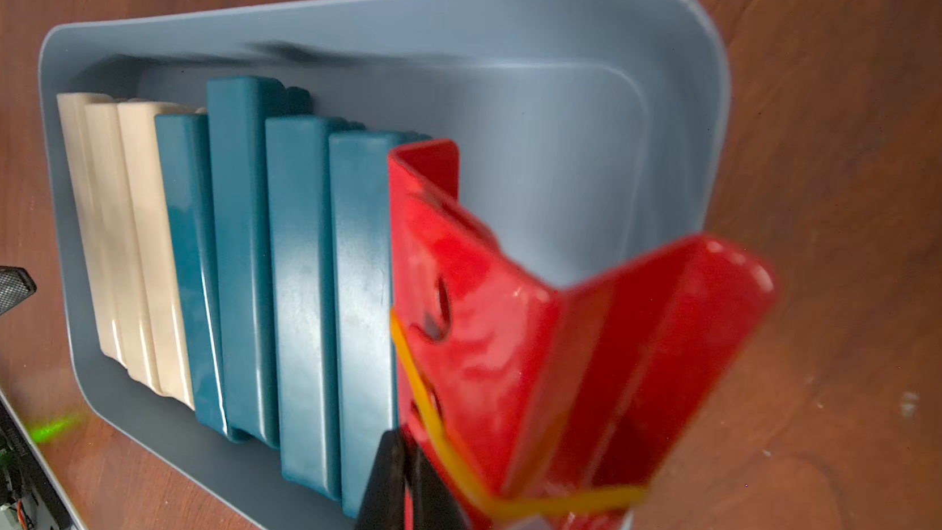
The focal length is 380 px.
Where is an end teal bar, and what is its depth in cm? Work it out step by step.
Position in the image: (300, 203)
Endpoints: (299, 483), (307, 115)
Size in pixels = √((307 - 299)² + (483 - 115)²) = 368 px
Real size ≈ 13.2 cm
Distance from the camera = focal length · real size / size in pixels = 380 · 13.2 / 368 = 13.6 cm
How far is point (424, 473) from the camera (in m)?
0.081
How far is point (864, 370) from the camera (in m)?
0.100
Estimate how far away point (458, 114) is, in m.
0.136
